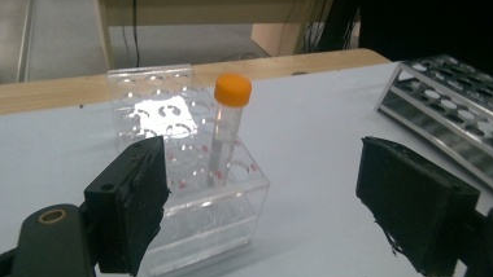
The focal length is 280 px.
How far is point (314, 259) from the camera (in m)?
0.218
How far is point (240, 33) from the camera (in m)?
2.379
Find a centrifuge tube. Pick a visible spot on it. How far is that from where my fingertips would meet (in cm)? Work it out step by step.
Where the fingertips would meet: pixel (258, 155), depth ≈ 11.2 cm
Centrifuge tube: pixel (232, 88), depth ≈ 15.7 cm
Forward = object depth - fingertip depth = 15.7 - 11.2 = 4.5 cm
Right of the fingertips ≈ -1.0 cm
Down from the fingertips ≈ -3.6 cm
Straight-line distance = √(forward² + right² + down²) = √(4.5² + (-1.0)² + (-3.6)²) = 5.8 cm
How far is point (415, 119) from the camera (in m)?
0.356
